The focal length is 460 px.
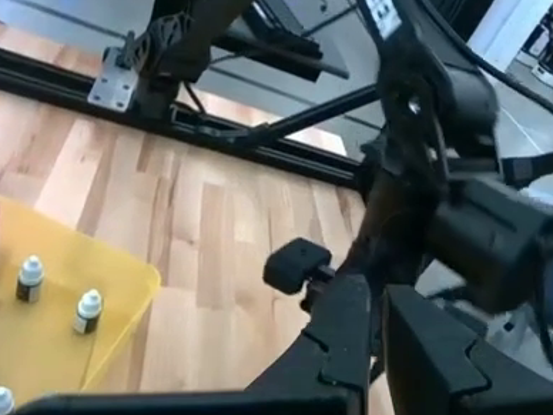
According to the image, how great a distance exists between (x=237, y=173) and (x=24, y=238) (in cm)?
32.8

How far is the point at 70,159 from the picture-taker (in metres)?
0.60

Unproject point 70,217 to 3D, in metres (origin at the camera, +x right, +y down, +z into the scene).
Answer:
(-0.220, 0.011, 0.531)

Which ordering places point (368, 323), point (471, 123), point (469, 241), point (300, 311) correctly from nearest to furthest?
point (368, 323)
point (469, 241)
point (471, 123)
point (300, 311)

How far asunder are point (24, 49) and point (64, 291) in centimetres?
44.3

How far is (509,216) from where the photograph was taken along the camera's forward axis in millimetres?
264

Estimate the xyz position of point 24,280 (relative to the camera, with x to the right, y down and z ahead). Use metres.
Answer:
(-0.212, 0.062, 0.422)

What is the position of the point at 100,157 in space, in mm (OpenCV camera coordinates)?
(-221, -63, 623)

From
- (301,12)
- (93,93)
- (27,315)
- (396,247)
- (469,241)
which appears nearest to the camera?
(469,241)

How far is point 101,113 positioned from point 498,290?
0.59 m

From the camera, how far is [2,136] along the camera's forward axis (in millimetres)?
586

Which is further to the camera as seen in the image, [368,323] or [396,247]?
[396,247]

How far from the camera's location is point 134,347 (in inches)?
17.39

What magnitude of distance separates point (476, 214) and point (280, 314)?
30.5cm

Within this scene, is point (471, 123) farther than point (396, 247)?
No

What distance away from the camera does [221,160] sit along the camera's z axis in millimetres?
720

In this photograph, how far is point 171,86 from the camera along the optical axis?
68.4 centimetres

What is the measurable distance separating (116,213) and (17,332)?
0.18m

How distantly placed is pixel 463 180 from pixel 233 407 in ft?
0.93

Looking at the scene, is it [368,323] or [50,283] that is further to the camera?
[50,283]

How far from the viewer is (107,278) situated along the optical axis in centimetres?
45.1

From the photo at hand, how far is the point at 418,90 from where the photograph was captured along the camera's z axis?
0.29m

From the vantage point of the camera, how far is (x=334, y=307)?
0.09m
